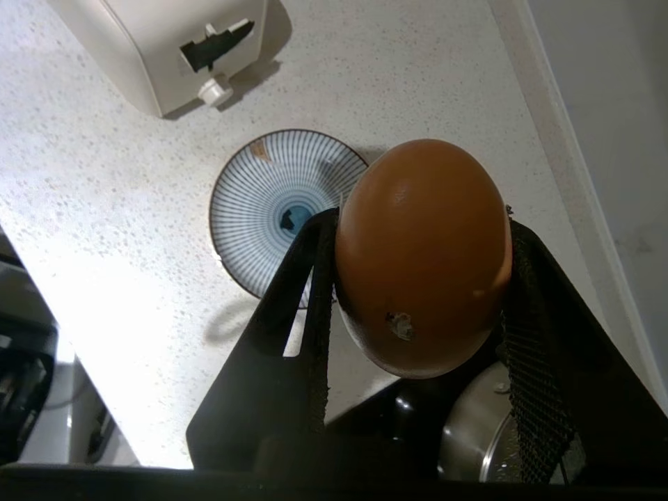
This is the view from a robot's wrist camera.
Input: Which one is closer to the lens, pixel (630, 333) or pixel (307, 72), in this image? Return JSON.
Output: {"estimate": "pixel (307, 72)"}
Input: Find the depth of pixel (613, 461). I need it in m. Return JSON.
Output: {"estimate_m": 0.063}
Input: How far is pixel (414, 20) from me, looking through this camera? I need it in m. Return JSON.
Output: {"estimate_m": 0.488}
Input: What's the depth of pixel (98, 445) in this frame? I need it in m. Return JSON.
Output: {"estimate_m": 1.018}
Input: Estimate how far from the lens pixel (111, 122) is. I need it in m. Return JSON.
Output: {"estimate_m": 0.420}
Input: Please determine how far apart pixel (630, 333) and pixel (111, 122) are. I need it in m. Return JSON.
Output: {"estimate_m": 0.643}
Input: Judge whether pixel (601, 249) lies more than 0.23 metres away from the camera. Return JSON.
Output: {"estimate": true}
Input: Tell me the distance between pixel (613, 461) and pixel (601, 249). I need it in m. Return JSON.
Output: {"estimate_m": 0.580}
